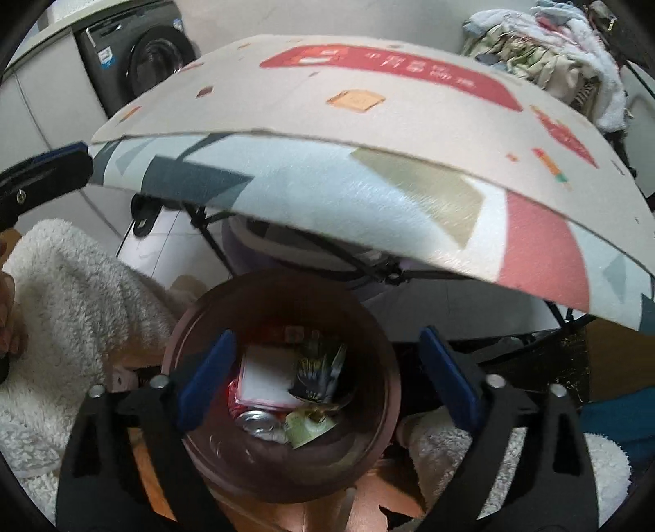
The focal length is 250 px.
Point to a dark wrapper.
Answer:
(323, 368)

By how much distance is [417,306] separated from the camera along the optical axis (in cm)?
61.2

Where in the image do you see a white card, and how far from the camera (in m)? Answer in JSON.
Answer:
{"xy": [266, 376], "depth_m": 0.349}

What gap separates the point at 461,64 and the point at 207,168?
466 mm

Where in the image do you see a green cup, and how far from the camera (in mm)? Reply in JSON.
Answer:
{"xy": [305, 428], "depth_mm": 318}

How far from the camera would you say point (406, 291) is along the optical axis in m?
0.634

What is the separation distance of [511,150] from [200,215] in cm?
47.6

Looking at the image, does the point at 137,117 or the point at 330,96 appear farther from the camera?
the point at 137,117

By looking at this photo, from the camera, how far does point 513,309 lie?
582 mm

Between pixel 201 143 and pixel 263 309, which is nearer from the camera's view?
pixel 201 143

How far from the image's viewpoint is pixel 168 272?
0.686m

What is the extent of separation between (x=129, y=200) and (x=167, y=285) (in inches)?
18.41

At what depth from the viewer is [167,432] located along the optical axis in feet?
0.157

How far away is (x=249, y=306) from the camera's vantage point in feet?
1.047

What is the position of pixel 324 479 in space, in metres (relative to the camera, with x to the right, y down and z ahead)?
(-0.004, 0.231, 0.194)

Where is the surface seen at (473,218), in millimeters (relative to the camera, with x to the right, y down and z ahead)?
(82, -25, 123)

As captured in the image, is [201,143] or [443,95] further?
[443,95]

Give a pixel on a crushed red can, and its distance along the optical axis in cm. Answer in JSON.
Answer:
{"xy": [258, 421], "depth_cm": 30.0}

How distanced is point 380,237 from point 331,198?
34mm

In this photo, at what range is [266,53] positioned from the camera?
1.076ft

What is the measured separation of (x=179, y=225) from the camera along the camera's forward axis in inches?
30.73

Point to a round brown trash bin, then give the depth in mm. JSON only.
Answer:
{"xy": [368, 441], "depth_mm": 207}
